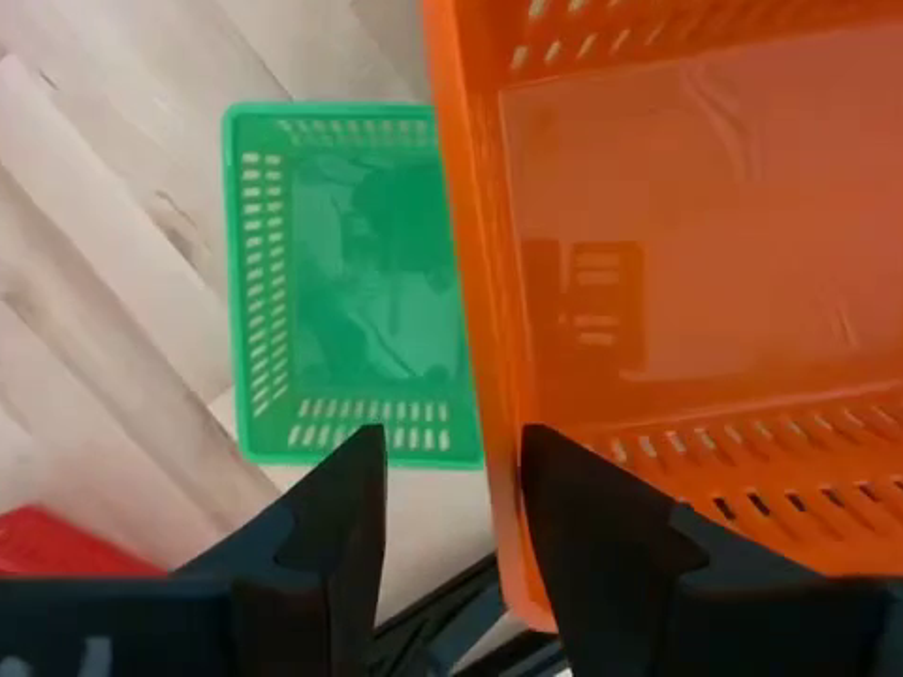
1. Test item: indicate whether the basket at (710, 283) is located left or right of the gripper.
Right.
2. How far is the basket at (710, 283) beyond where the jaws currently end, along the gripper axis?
0.087 m.
